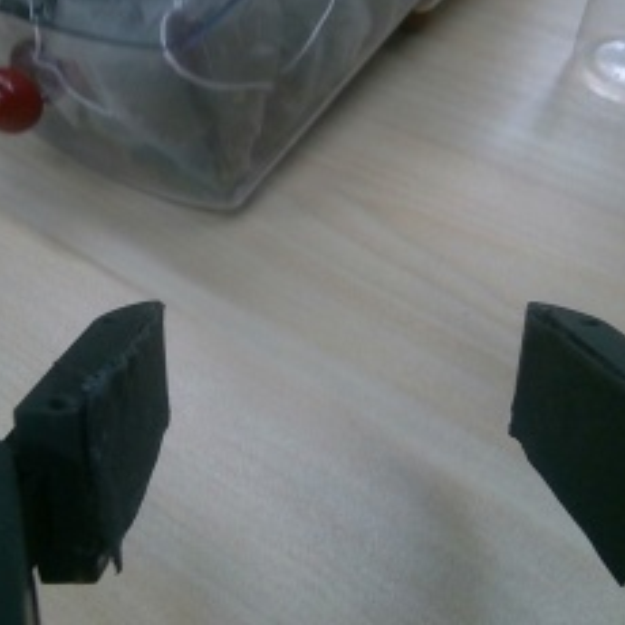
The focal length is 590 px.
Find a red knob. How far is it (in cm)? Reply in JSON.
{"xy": [6, 93], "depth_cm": 15.5}
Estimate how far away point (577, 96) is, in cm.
21.1
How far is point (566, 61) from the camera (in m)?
0.224
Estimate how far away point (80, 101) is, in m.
0.156
